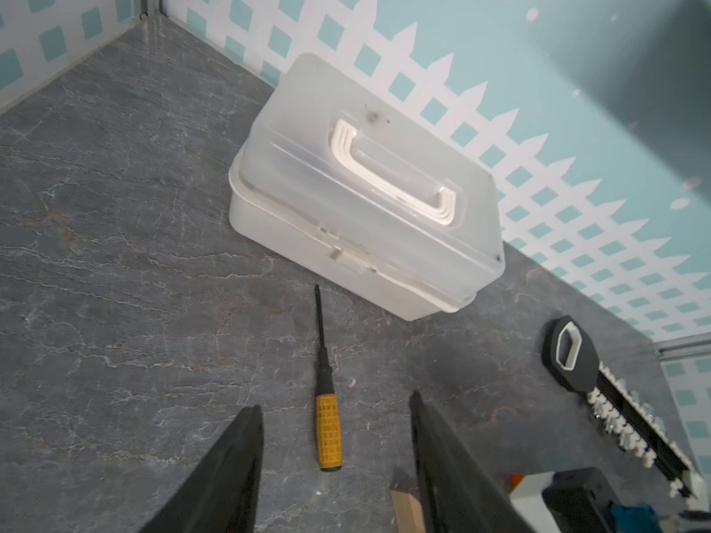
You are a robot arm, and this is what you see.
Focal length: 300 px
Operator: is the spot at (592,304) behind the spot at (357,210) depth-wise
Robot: Yes.
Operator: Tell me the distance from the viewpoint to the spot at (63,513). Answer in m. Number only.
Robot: 0.175
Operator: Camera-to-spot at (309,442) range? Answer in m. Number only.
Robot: 0.265
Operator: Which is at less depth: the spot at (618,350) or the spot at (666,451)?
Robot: spot at (666,451)
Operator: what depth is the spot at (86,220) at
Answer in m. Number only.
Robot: 0.239
